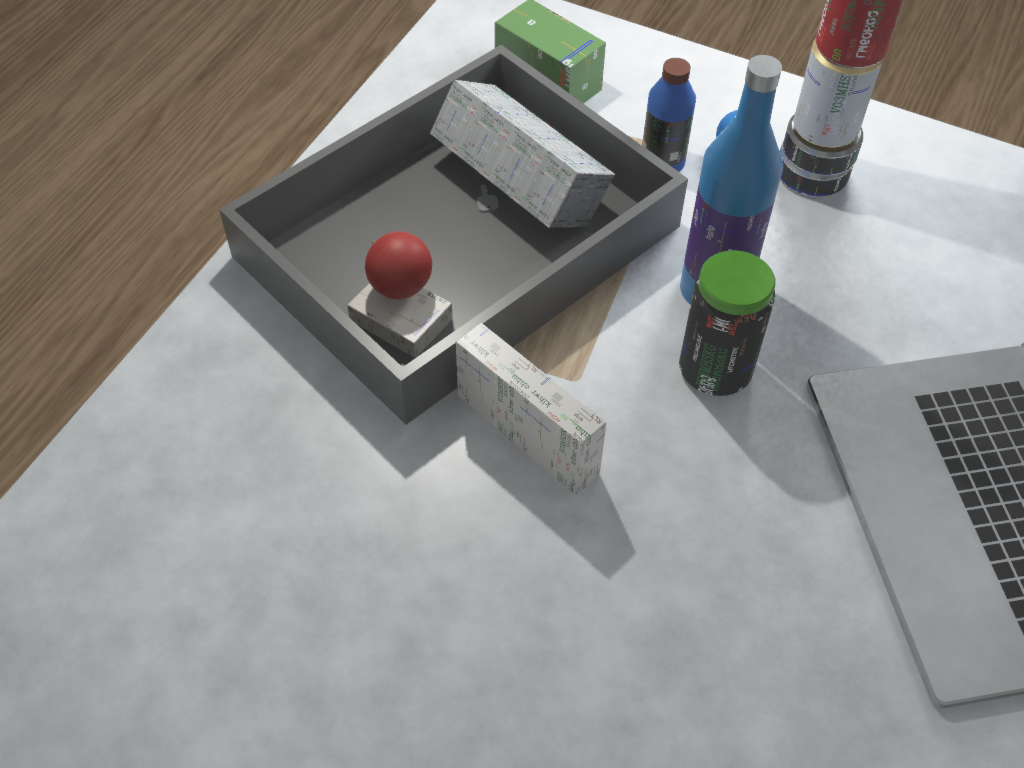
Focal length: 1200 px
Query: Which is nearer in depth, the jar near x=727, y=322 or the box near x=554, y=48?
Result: jar
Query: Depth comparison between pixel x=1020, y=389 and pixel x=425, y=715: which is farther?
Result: pixel x=1020, y=389
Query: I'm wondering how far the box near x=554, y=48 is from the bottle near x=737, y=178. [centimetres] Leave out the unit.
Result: 39
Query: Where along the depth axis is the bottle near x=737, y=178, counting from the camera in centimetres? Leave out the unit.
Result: 113
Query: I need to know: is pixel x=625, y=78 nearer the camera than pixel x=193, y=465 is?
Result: No
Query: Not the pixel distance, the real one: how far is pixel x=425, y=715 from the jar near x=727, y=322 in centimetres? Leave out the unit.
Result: 45
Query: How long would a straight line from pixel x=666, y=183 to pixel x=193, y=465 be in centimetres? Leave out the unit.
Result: 57
